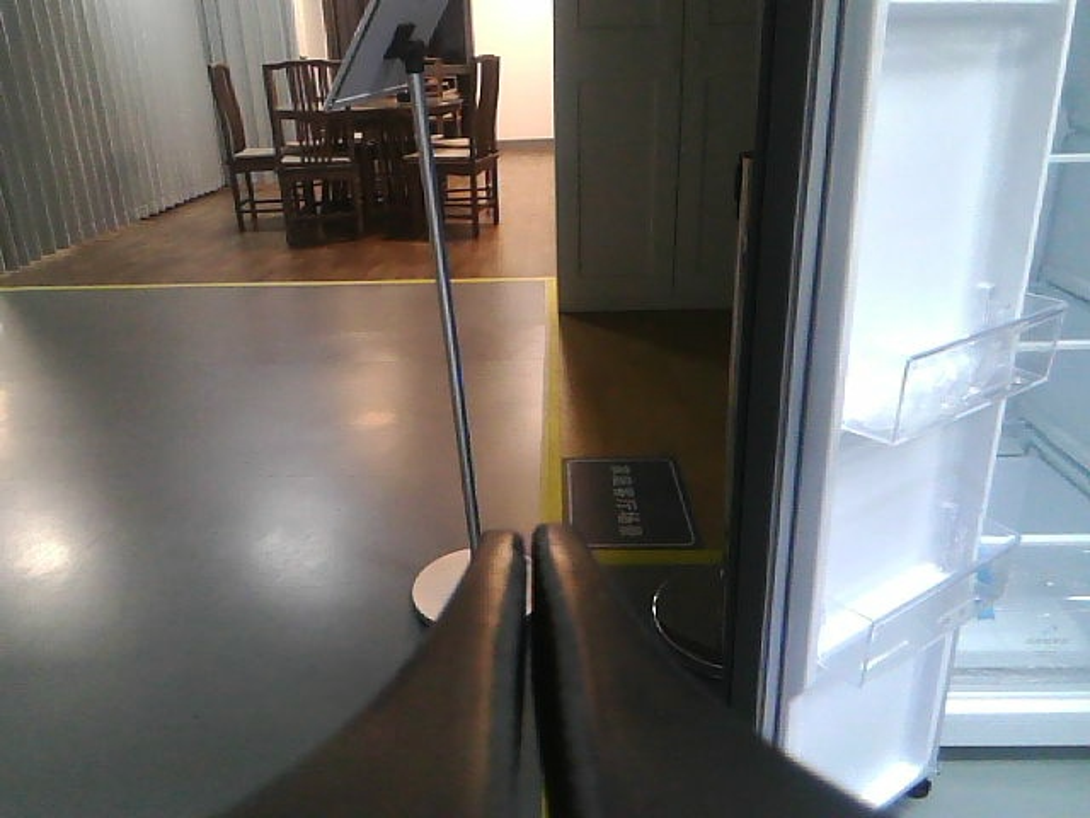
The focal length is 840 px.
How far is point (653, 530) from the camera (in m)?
1.898
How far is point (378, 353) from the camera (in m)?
3.119
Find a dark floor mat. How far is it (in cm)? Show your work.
Location: (627, 503)
Opposite edges: (566, 502), (687, 502)
Size in the image = 687 - 566 = 121 px
True size ~ 28.8 cm
Depth = focal length * true size / size in the image = 840 * 28.8 / 121 = 199.9 cm
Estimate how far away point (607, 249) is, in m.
3.399
